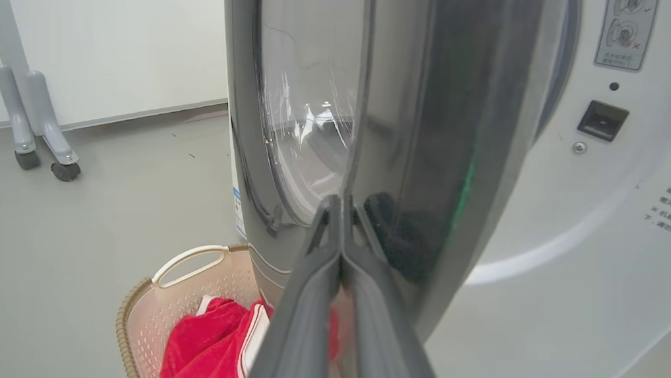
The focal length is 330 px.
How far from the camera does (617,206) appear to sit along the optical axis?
198mm

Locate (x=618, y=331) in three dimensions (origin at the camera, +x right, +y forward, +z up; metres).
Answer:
(0.193, 0.215, -0.097)

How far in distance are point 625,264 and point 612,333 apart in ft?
0.180

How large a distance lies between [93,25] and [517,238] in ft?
3.490

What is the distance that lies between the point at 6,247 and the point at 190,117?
0.817 meters

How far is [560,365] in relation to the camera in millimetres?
251

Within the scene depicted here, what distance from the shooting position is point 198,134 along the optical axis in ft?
3.772

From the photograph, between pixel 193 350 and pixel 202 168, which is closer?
pixel 193 350

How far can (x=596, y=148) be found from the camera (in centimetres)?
20.8

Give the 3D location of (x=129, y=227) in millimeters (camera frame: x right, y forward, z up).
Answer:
(-451, 692, -85)

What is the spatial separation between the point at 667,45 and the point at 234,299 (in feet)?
1.684

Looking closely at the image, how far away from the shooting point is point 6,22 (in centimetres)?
71.1

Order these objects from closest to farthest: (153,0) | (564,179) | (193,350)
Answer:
(564,179), (193,350), (153,0)

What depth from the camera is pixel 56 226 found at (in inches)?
25.91

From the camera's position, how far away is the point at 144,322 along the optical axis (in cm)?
39.2

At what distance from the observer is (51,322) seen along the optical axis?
0.474 m

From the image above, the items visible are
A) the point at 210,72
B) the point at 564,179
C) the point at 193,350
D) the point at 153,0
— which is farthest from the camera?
the point at 210,72

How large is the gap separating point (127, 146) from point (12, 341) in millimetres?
711

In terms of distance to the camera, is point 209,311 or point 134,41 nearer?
point 209,311

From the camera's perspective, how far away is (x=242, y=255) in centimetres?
47.3

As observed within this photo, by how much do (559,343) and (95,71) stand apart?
1118mm

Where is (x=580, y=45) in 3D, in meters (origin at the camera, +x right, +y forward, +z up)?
(0.152, 0.204, 0.089)
